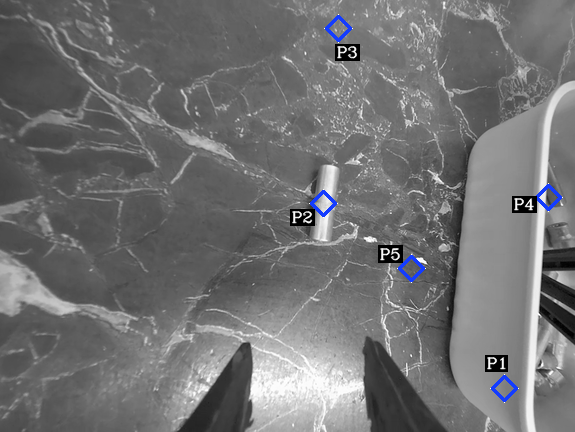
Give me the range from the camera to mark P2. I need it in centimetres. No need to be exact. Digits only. 16
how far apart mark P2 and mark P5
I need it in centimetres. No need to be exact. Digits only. 9
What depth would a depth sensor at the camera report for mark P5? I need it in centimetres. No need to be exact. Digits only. 19
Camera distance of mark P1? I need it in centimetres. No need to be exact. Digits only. 14
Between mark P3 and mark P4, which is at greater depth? mark P4
